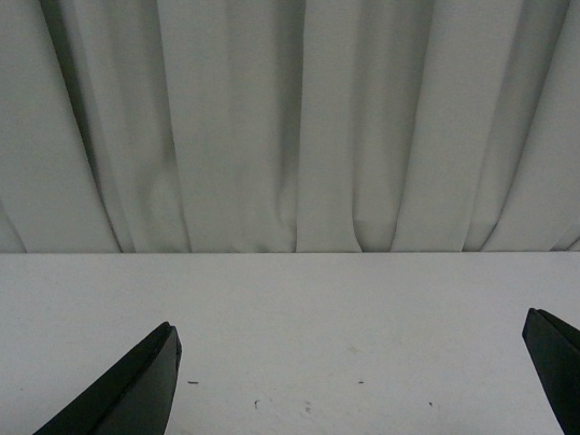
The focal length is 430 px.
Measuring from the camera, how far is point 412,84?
0.471 meters

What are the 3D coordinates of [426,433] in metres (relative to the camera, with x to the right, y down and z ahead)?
(0.117, 0.184, 0.356)

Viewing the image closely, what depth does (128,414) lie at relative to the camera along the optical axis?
2.99 inches

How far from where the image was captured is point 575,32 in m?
0.411

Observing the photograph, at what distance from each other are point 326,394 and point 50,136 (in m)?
0.423

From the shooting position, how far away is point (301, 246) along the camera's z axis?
59.3cm

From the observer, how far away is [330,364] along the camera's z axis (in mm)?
427

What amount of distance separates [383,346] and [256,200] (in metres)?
0.234

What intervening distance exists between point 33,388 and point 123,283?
0.165 meters

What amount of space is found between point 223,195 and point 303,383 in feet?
0.817

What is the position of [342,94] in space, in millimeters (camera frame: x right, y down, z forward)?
(56, -130, 455)

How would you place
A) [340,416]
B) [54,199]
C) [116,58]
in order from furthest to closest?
1. [54,199]
2. [116,58]
3. [340,416]

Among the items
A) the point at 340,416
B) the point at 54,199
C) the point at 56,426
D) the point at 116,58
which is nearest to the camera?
the point at 56,426

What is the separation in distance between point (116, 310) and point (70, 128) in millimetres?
220

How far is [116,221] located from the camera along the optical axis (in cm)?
59.0

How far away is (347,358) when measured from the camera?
0.435 m

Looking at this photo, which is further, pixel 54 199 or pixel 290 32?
pixel 54 199

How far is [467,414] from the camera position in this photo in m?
0.372

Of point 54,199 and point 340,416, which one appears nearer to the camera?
point 340,416

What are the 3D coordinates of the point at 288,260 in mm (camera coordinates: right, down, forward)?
(-1, 59, 594)

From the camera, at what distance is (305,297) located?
52.1 centimetres

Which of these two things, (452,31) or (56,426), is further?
(452,31)

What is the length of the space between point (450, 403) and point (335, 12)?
380mm
